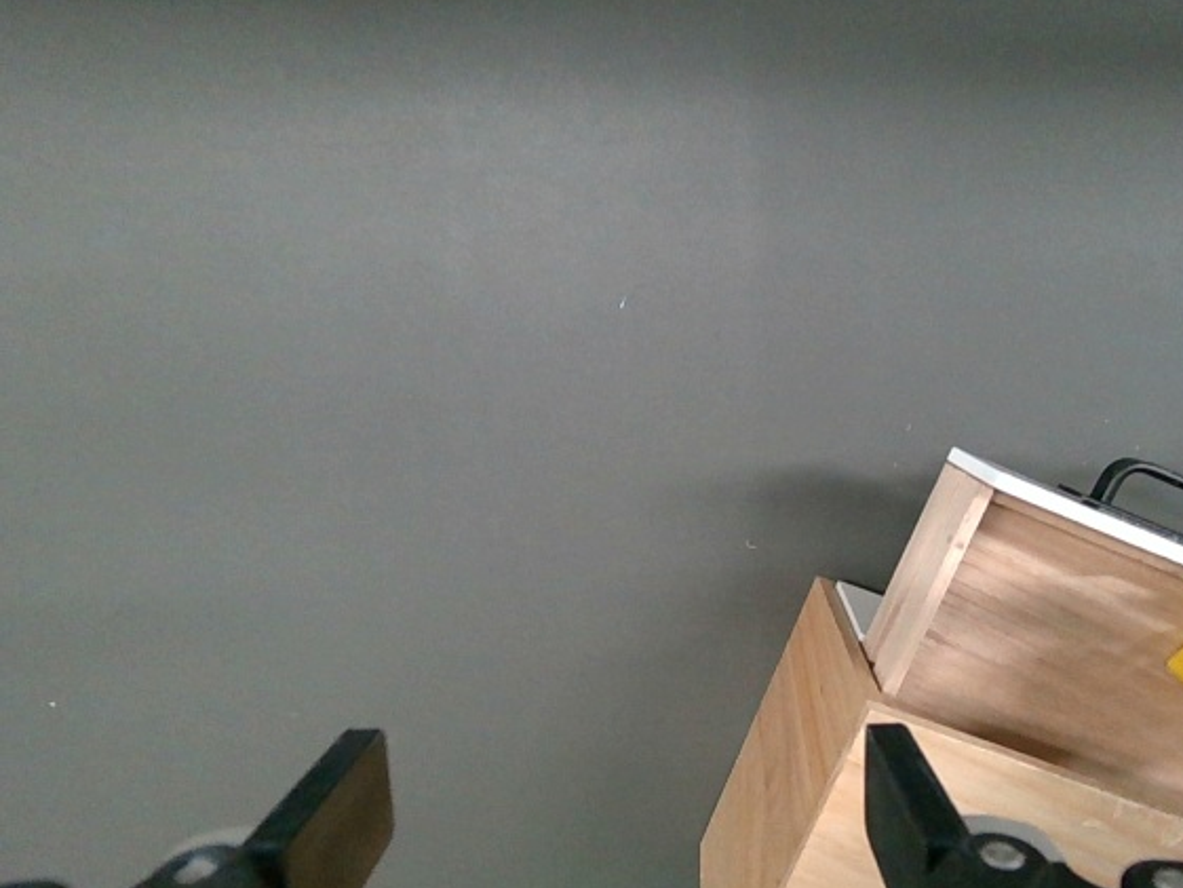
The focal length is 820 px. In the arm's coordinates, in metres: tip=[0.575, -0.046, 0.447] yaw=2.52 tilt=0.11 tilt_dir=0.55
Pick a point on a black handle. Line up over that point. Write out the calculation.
Black handle: at (1127, 467)
Spot straight below the gripper: (693, 440)
Gap right in the picture ≈ 0.247 m
Gap up in the picture ≈ 0.005 m, ignoring height (the point only appears below the landing spot because of the viewpoint)
Picture right, in the arm's axes = (cos(yaw), sin(yaw)) = (cos(2.52), sin(2.52)) = (-0.813, 0.582)
Picture up, in the arm's axes = (-sin(yaw), cos(yaw)) = (-0.582, -0.813)
Move = gap right · picture right + gap up · picture up = 0.247 · (-0.813, 0.582) + 0.005 · (-0.582, -0.813) = (-0.204, 0.140) m
Goal = tip + move = (0.575, -0.046) + (-0.204, 0.140) = (0.371, 0.094) m
Distance to move = √((-0.204)² + 0.140²) = 0.247 m
Lined up before the move (within 0.02 m)? 0.247 ≥ 0.02, so no
